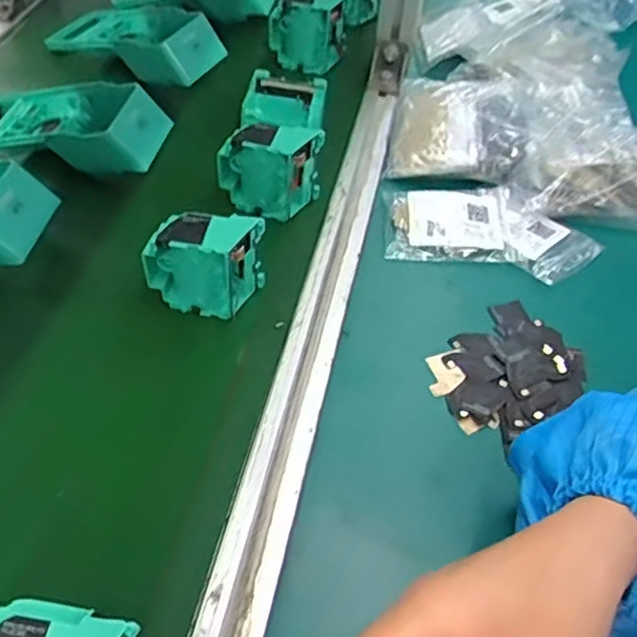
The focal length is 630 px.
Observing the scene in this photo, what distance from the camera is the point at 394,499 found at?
15.91 inches

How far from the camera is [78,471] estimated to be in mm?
454

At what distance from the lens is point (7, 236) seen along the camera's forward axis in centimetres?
46.9

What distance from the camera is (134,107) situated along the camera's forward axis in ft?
1.798

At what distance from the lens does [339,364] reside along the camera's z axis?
459 mm

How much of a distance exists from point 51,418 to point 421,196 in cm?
34.9

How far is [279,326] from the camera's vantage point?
47.7 centimetres

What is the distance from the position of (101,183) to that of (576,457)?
458mm

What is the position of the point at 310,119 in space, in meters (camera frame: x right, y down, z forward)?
(-0.008, -0.186, 0.585)

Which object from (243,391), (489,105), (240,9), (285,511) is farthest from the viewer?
(240,9)

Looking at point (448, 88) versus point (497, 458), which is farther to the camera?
point (448, 88)

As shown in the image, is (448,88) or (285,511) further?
(448,88)

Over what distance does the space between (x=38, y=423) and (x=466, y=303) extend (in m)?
0.334

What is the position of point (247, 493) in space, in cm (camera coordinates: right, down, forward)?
(-4.5, 11.0, 39.4)

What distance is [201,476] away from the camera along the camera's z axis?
1.560ft

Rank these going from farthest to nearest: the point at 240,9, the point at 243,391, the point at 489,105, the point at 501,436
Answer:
the point at 240,9
the point at 489,105
the point at 243,391
the point at 501,436

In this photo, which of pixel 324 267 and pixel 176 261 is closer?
pixel 176 261

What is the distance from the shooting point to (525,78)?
0.655 meters

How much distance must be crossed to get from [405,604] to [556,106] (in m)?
0.534

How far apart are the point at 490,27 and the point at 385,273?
37.7 centimetres

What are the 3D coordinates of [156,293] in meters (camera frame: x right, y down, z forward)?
(-0.123, -0.019, 0.476)

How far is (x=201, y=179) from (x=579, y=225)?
34.5 centimetres

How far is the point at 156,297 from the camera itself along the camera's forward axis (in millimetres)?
478
